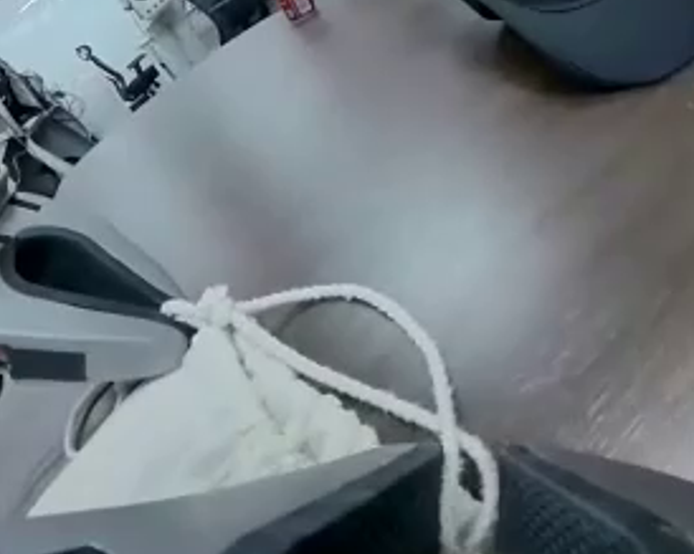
The point at (459,342) to the point at (573,393), how far?
A) 9.1 cm
B) 4.4 cm

B) 4.4 cm

quick q: the point at (472,370) farther from cam than the point at (259,132)?
A) No
B) Yes

A) No

What's nearer the camera in this picture, the point at (573,393) or the point at (315,218)?
A) the point at (315,218)
B) the point at (573,393)

B) the point at (573,393)

how far away is the point at (459,342) from the camera in this shot
A) 26.0 cm
B) 13.1 cm

B) 13.1 cm

What distance separates the point at (604,413) from the camera?
A) 57.7 cm
B) 17.0 cm
C) 9.2 cm
D) 31.3 cm

C) 9.2 cm

Determine the distance from the point at (604,413) to the point at (315,218).
A) 11.2 cm
B) 7.4 cm
C) 17.0 cm
D) 25.8 cm

C) 17.0 cm

